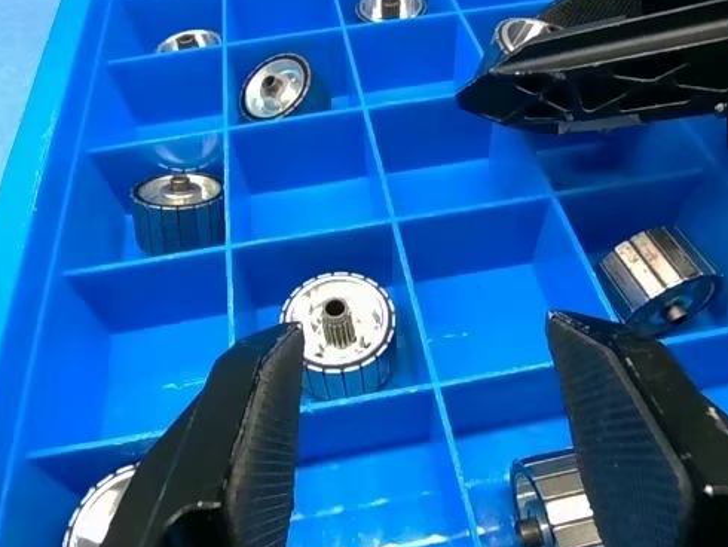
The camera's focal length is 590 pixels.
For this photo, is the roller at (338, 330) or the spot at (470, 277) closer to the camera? roller at (338, 330)
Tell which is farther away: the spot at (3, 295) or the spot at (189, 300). spot at (189, 300)
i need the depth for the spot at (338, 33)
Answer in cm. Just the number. 24.7
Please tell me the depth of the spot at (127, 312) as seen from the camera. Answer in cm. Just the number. 19.0
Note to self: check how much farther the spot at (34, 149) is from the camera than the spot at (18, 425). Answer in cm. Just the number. 4.7
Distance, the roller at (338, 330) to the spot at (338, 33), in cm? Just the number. 14.3
